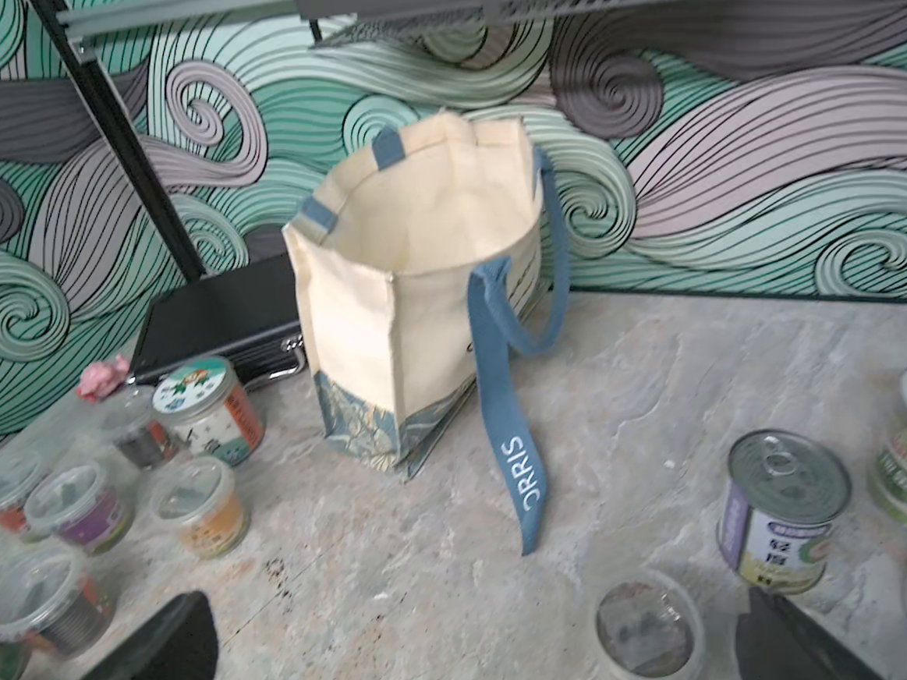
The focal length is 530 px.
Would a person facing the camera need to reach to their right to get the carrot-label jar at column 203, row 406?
yes

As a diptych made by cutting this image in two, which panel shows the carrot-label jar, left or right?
left

